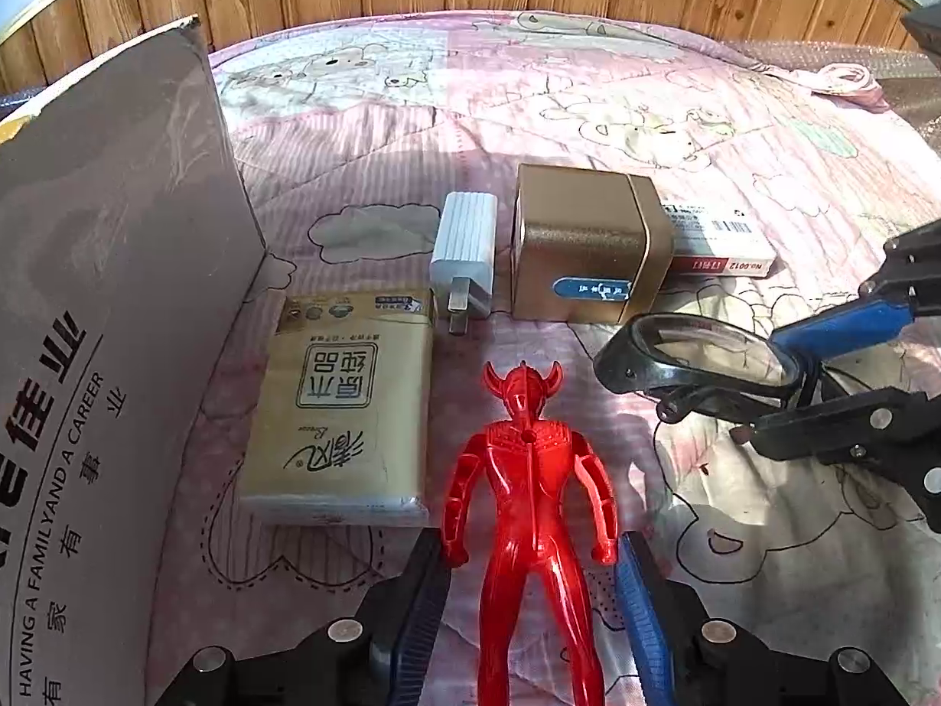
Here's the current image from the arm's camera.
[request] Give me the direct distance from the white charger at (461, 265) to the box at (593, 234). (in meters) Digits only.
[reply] 0.046
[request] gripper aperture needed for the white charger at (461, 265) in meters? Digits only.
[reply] 0.022
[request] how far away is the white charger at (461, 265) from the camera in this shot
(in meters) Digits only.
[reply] 0.155
